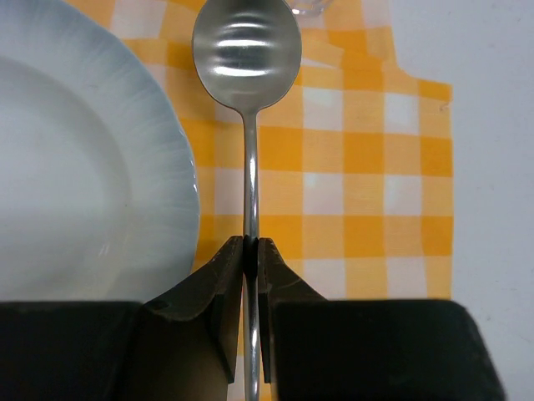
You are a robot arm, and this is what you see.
Would moving the gripper to the right take it toward the plate at [98, 196]? Return a boolean. false
To get to the silver spoon at [247, 43], must the plate at [98, 196] move right or left in the picture? right
Hey, the gripper's getting a bit close to the cloth at [356, 141] — which way should it scoot sideways to back off? left
To get the plate at [98, 196] to the silver spoon at [247, 43], which way does it have to go in the frame: down or up? up
In the picture, does the path from the silver spoon at [247, 43] to the cloth at [356, 141] go down or up? down
